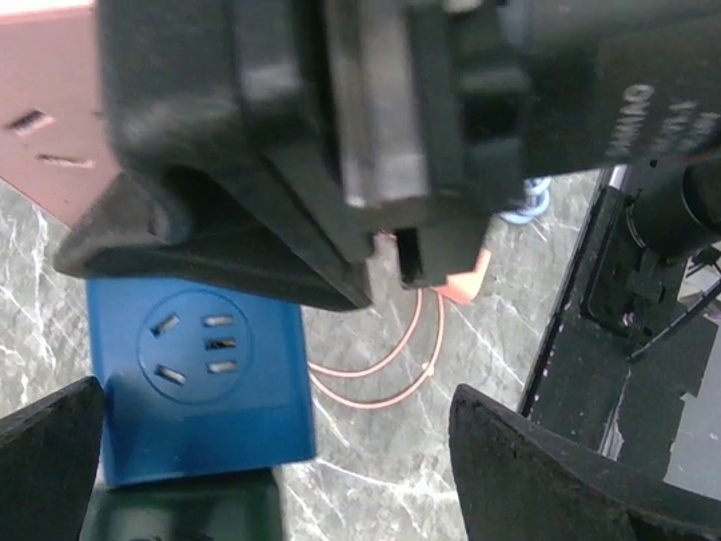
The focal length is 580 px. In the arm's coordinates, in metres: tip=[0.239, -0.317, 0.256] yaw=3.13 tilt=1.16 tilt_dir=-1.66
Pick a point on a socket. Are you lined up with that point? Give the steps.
Socket: pixel (196, 346)
Where the gripper would land if lowered straight down: (276, 391)
Offset right in the image ≈ -0.021 m
Offset up in the image ≈ 0.011 m
Image right, in the arm's axes = (cos(yaw), sin(yaw)) = (cos(3.13), sin(3.13)) = (-1.000, 0.012)
Image up, in the arm's axes = (-sin(yaw), cos(yaw)) = (-0.012, -1.000)
Move = offset right · image right + offset up · image up = -0.021 · (-1.000, 0.012) + 0.011 · (-0.012, -1.000) = (0.021, -0.011) m
Goal = tip + move = (0.239, -0.317) + (0.021, -0.011) = (0.260, -0.328) m
Distance to move = √(0.021² + (-0.011)²) = 0.024 m
Lined up (within 0.02 m)? 0.024 ≥ 0.02, so no
